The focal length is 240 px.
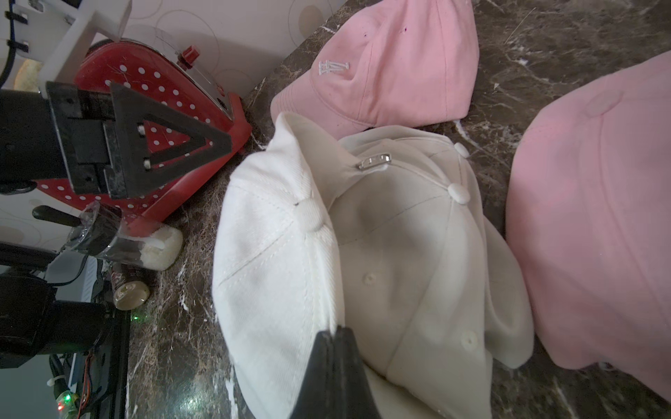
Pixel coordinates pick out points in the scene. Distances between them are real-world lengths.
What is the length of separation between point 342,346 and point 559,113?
19.9 cm

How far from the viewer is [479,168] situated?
218 mm

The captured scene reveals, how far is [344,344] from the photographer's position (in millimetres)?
80

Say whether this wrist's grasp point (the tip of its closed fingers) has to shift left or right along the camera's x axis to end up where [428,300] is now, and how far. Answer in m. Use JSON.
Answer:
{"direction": "right", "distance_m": 0.052}

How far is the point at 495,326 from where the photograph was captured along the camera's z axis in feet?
0.471

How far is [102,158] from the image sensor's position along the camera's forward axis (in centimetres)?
15.3

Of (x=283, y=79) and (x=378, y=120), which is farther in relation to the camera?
(x=283, y=79)

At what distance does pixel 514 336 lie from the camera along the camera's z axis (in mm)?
147

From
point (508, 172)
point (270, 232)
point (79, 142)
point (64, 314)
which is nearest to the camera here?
point (270, 232)

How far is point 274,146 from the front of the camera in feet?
0.483

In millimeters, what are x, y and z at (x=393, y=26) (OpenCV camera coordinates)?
(57, -162, 225)

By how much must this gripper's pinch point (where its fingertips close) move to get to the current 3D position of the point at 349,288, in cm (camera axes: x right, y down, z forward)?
(0.8, -0.7, 4.3)

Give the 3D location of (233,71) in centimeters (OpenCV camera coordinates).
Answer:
(-21.5, -27.2, 50.2)

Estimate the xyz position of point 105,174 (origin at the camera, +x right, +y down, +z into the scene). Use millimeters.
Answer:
(-151, -21, 154)

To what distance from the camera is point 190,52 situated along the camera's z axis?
0.340m

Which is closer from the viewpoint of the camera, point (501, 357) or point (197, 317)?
point (501, 357)

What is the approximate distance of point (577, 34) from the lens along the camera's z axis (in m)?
0.228

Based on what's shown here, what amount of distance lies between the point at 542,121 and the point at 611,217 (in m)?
0.086

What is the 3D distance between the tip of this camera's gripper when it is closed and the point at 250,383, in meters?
0.047

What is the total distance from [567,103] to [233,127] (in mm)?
376

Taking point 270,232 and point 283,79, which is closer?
point 270,232

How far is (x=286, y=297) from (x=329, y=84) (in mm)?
239

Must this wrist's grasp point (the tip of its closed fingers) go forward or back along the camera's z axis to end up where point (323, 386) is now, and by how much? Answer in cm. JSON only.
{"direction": "back", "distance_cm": 3.0}

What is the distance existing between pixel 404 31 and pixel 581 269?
223 mm

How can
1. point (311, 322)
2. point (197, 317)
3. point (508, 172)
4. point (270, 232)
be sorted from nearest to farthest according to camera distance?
point (311, 322) < point (270, 232) < point (508, 172) < point (197, 317)

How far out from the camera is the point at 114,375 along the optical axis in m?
0.314

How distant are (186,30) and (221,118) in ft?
0.724
